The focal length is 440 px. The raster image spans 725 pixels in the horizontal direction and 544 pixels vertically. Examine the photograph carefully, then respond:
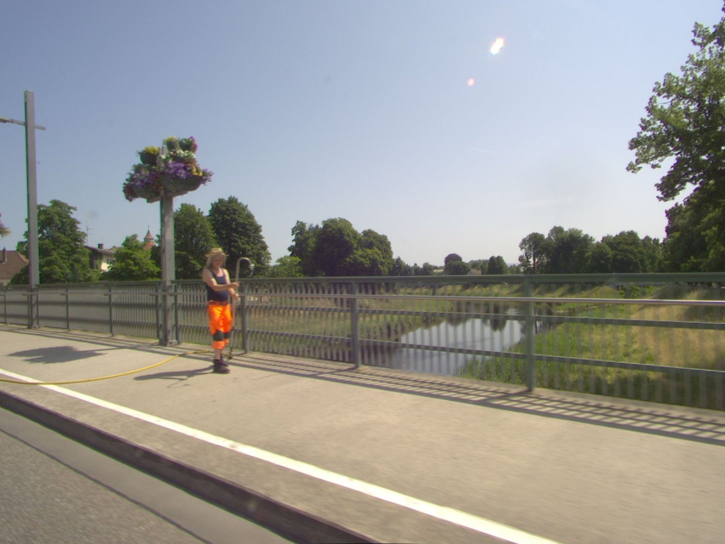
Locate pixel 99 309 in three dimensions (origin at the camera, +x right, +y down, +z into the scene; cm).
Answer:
(-657, 91, 1121)

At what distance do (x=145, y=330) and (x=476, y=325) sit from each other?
7.73 metres

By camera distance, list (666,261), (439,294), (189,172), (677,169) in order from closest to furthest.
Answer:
(439,294) → (189,172) → (677,169) → (666,261)

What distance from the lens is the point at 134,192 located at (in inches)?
386

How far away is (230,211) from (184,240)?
1006 cm

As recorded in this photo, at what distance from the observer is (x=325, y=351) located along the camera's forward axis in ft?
22.4

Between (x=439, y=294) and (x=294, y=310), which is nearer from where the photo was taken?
(x=439, y=294)

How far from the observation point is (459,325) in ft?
18.1

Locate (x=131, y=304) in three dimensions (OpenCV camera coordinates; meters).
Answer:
(-5.33, 0.72, 10.32)

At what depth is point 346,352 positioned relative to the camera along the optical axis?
653 cm

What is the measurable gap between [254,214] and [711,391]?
6563cm

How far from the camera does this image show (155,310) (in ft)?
31.9

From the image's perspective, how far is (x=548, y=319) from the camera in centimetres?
489

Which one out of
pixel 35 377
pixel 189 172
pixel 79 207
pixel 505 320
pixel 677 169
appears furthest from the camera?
pixel 79 207

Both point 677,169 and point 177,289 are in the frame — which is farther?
point 677,169

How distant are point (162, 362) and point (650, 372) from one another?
3546cm

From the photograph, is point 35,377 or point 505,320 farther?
point 35,377

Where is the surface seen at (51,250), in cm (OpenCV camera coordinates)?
(-3590, -242, 5190)

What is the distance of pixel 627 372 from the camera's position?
108 feet

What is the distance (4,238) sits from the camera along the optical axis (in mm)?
16605

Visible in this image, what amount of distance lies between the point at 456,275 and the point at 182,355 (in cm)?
517

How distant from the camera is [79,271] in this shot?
174ft

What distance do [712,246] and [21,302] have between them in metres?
75.1
